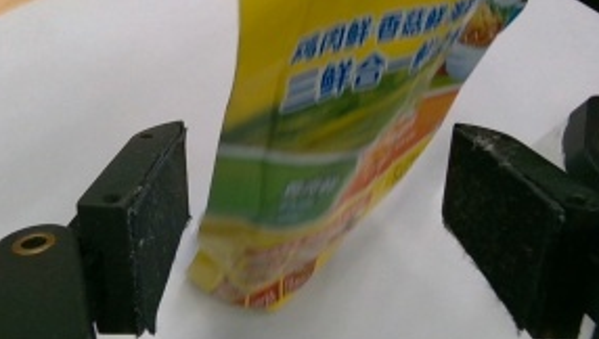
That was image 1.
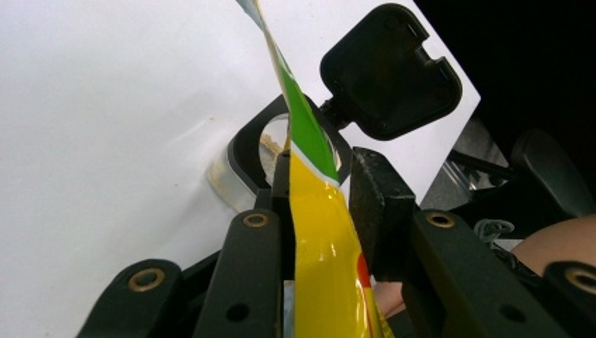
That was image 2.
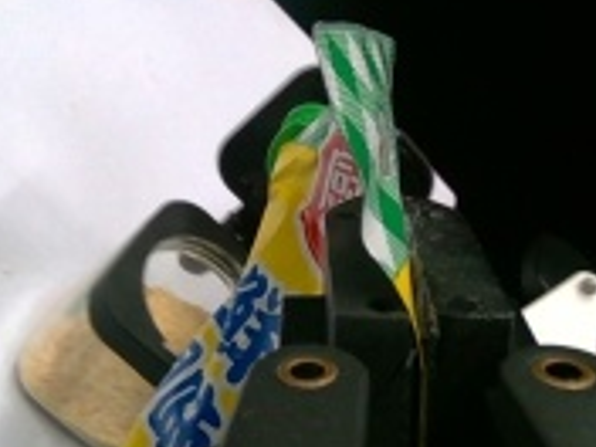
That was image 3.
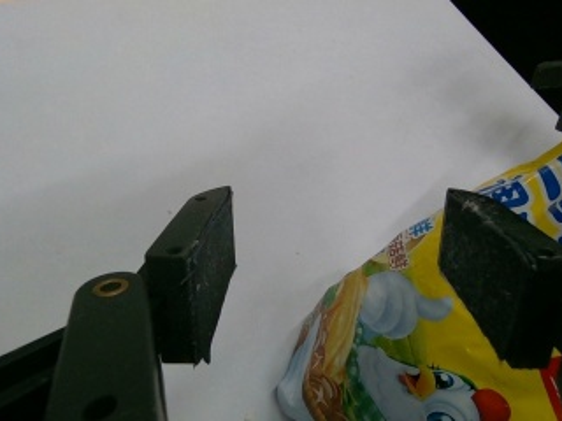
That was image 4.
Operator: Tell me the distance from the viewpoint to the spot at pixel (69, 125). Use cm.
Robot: 21.0 centimetres.
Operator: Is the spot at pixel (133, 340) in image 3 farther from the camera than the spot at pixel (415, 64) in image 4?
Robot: No.
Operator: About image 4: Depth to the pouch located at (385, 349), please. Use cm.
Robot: 13.7 centimetres.
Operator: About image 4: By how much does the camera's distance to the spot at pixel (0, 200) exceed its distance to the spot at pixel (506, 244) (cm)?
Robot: 10.8 centimetres.
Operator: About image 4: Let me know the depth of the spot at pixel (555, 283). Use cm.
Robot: 6.6 centimetres.
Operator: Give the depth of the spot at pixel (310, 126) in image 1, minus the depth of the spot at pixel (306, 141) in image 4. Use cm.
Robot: -16.4 centimetres.
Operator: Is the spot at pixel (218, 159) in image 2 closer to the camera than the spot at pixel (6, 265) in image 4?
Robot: No.
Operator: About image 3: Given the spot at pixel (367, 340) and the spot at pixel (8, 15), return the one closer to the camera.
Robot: The spot at pixel (367, 340).
